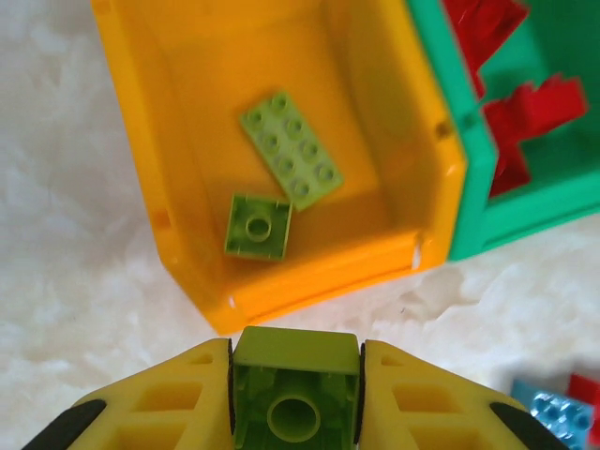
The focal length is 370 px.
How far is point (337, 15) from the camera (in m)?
0.198
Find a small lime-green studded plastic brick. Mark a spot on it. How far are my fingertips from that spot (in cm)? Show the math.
Where the fingertips would meet: at (296, 362), depth ≈ 9.4 cm
Small lime-green studded plastic brick: at (305, 171), depth ≈ 20.5 cm
Ahead = object depth − fingertip depth = 20.5 − 9.4 = 11.1 cm
Right of the fingertips ≈ 0.6 cm
Down from the fingertips ≈ -6.6 cm
Distance = √(ahead² + right² + down²) = √(11.1² + 0.6² + (-6.6)²) = 12.9 cm
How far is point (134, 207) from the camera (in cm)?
21.6
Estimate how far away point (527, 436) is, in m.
0.054
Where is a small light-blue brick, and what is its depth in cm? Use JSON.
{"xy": [565, 416], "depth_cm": 19.1}
